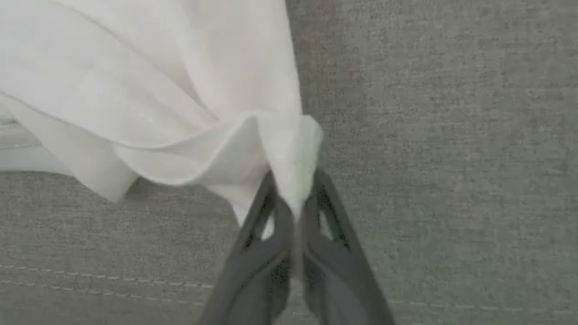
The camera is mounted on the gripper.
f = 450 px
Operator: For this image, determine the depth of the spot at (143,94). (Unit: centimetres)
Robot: 12.5 cm
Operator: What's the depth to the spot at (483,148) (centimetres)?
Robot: 12.3 cm
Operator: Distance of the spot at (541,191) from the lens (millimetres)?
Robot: 120 mm
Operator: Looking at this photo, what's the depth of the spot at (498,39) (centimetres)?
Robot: 12.3 cm
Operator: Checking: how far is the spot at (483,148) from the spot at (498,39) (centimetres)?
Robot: 3.1 cm
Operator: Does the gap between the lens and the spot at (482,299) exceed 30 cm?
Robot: nope
